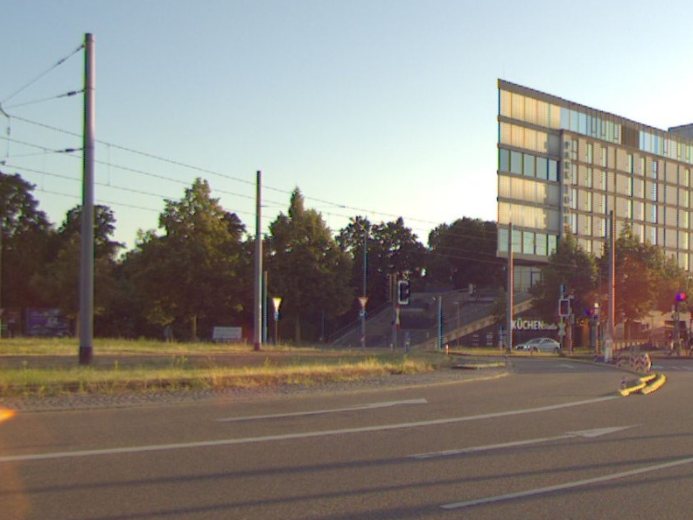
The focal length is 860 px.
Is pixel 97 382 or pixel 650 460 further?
pixel 97 382

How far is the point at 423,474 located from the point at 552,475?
4.18ft

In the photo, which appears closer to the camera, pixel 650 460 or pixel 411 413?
pixel 650 460

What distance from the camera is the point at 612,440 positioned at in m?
10.4

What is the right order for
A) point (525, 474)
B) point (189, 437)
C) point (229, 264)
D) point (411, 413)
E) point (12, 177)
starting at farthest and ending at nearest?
point (12, 177)
point (229, 264)
point (411, 413)
point (189, 437)
point (525, 474)

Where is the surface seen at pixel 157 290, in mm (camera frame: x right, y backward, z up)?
(-14966, -73666, -2508)

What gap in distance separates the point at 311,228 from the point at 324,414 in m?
58.1

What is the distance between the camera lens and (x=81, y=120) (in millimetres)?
25129

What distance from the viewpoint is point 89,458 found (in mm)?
9165

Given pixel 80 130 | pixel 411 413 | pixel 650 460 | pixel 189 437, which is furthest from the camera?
pixel 80 130

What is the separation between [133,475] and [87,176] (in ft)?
59.0

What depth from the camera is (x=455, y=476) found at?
26.5 feet

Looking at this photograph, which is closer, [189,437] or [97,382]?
[189,437]

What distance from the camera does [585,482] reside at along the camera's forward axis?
785cm

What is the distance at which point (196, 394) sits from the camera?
15.2 metres

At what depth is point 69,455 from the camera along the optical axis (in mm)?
9280

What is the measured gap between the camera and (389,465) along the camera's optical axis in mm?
8690

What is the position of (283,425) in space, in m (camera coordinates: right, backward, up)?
(-0.81, -11.62, -2.13)

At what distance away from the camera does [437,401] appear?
15.0 m

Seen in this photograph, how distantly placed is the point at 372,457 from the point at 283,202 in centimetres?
6575

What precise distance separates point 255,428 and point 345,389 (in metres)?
5.98

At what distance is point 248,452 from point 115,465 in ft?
4.84

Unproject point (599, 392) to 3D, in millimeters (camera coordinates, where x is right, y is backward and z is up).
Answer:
(5313, -17453, -2676)
